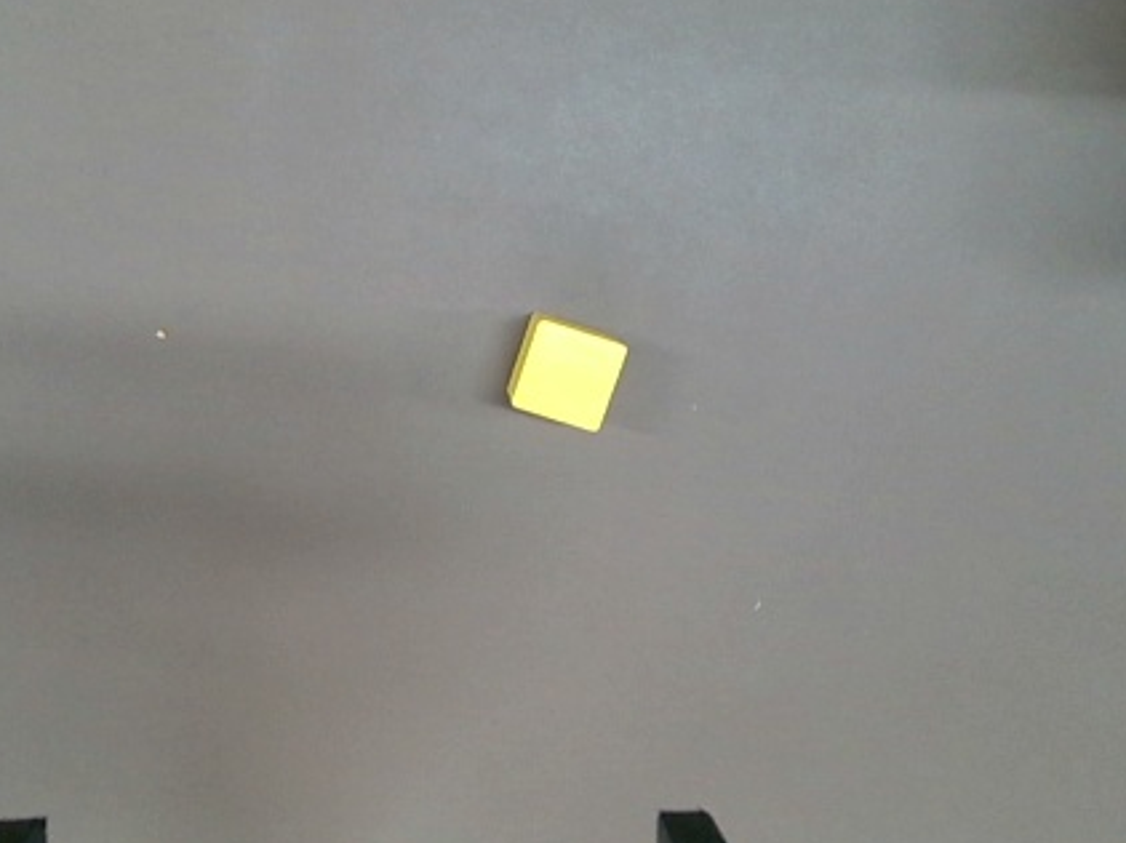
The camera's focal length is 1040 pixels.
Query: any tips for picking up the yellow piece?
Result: turn the gripper to line up with two opposite sides, then close gently.
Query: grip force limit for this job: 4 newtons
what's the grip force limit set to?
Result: 4 newtons
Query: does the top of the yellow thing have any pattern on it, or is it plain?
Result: plain, no pattern
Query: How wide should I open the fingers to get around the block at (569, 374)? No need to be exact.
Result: About 0.06 metres.
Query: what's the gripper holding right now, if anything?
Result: nothing
